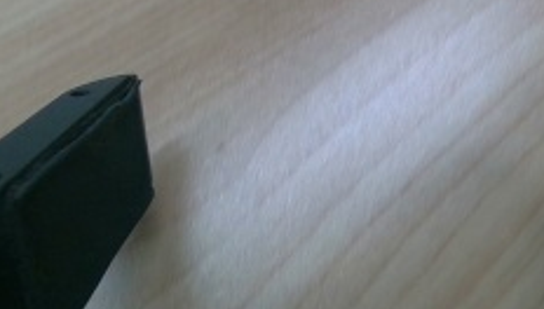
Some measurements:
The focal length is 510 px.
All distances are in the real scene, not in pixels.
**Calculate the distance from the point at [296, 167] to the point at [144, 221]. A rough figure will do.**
Approximately 0.03 metres

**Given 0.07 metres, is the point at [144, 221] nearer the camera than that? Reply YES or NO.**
NO

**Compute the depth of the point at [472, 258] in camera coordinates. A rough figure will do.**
Approximately 0.10 metres

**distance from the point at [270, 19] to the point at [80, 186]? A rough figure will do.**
Approximately 0.06 metres

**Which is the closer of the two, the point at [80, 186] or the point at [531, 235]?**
The point at [80, 186]

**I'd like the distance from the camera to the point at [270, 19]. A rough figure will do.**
Approximately 0.12 metres

